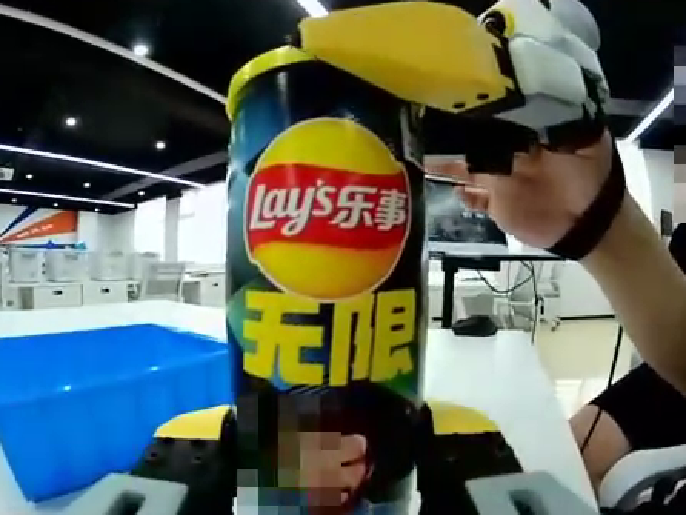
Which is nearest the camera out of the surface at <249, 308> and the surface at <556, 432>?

The surface at <249, 308>

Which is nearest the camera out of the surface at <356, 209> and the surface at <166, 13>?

The surface at <356, 209>

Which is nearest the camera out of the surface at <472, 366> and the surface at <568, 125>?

The surface at <568, 125>

